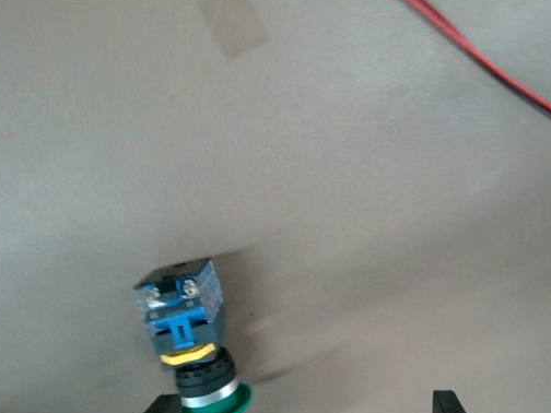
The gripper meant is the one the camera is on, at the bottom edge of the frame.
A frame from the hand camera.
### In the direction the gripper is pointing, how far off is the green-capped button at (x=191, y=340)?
Something like 3.1 cm.

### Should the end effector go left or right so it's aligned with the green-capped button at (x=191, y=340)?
It's left for the green-capped button at (x=191, y=340).

